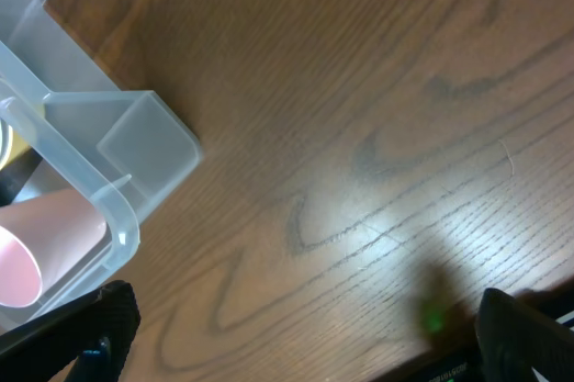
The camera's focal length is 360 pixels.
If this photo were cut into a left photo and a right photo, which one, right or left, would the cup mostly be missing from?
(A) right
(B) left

(A) right

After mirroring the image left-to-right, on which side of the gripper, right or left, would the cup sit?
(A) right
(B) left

(A) right

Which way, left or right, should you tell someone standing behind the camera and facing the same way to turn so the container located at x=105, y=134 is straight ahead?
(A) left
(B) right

(A) left

